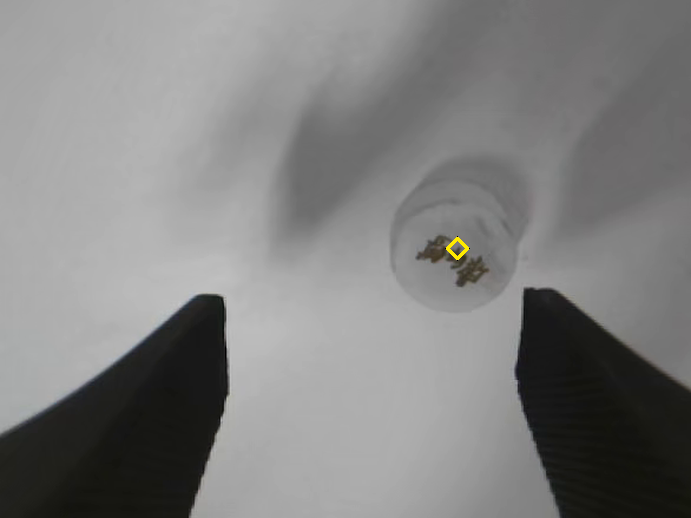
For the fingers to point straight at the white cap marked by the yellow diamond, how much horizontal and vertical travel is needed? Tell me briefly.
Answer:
1.7cm to the right and 1.8cm up, then it's aligned.
